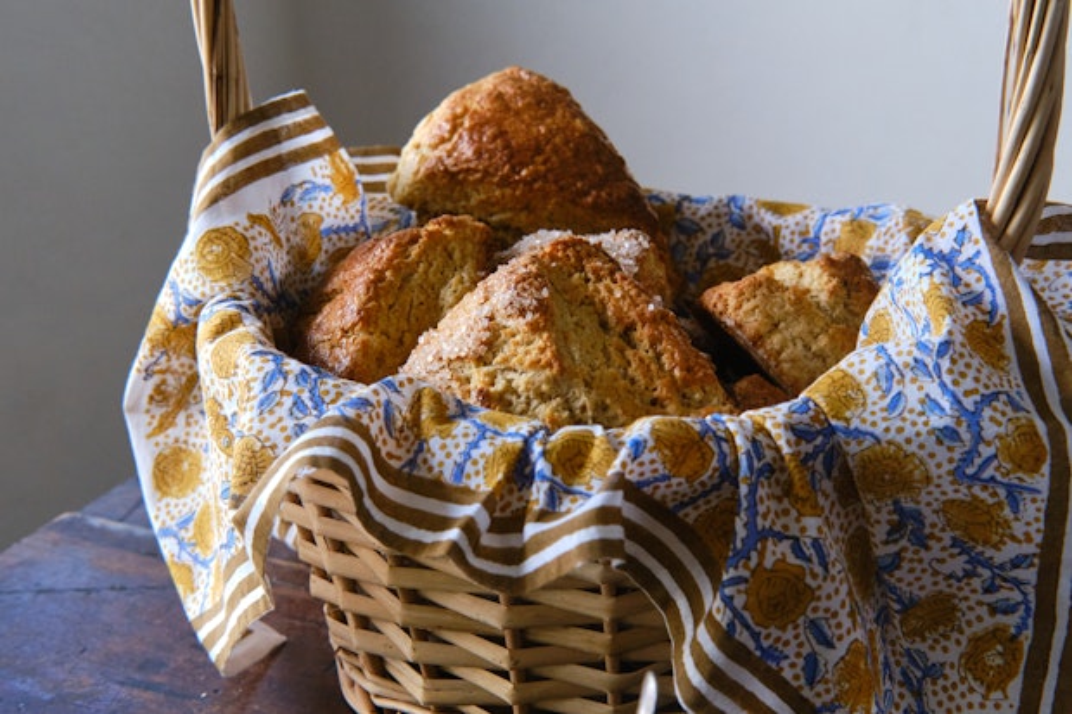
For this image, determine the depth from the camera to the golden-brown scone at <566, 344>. 20.8 inches
